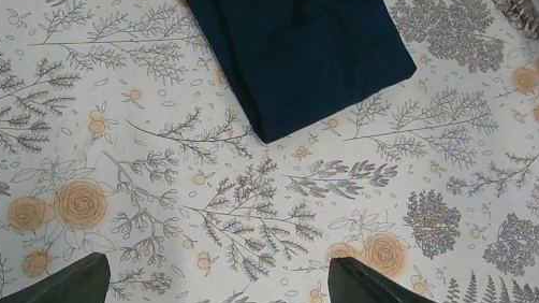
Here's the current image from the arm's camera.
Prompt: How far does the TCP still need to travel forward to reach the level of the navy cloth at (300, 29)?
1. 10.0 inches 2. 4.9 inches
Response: 1.

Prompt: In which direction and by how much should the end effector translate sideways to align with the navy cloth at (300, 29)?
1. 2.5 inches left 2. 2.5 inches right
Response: 2.

